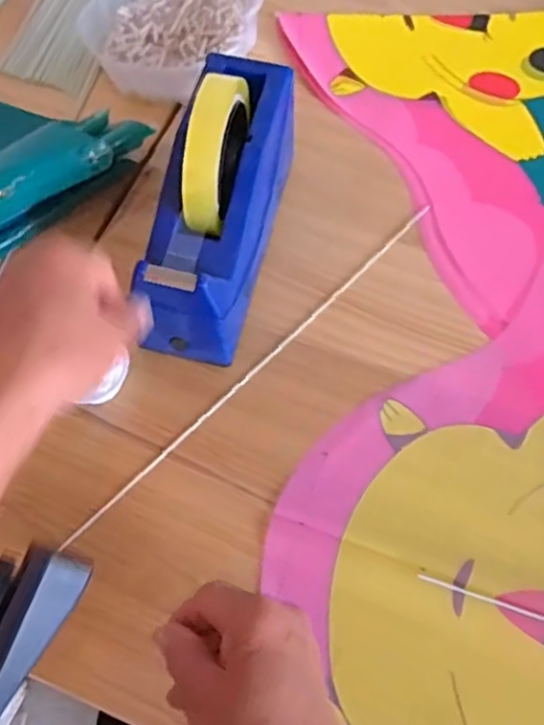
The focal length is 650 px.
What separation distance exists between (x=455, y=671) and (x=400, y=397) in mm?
173

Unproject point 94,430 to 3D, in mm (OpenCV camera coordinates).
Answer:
(-121, 46, 445)

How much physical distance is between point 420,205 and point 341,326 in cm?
13.2

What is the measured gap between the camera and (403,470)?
1.425ft

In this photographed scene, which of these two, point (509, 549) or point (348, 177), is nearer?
point (509, 549)

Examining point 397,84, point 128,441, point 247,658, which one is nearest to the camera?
point 247,658

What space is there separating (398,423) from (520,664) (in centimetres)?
16.0

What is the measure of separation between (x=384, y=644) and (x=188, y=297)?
0.237 m

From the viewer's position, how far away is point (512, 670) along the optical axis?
38.5 cm

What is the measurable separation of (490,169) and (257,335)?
0.828ft

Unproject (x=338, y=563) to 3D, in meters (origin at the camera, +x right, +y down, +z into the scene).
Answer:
(0.042, 0.125, 0.408)

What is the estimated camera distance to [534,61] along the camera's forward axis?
60.2cm

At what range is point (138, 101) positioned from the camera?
22.77 inches

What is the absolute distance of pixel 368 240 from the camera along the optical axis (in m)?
0.516

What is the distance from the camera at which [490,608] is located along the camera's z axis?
398 millimetres

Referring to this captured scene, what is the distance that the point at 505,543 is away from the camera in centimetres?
41.5

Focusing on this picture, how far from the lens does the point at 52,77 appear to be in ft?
1.925

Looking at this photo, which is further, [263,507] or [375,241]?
[375,241]

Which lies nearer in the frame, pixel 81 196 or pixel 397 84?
pixel 81 196

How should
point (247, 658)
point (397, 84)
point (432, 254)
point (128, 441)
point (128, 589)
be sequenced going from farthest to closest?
point (397, 84) → point (432, 254) → point (128, 441) → point (128, 589) → point (247, 658)

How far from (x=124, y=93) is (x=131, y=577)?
417mm

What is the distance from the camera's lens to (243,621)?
0.981 ft

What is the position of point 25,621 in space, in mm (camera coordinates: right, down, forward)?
(-104, 109, 277)
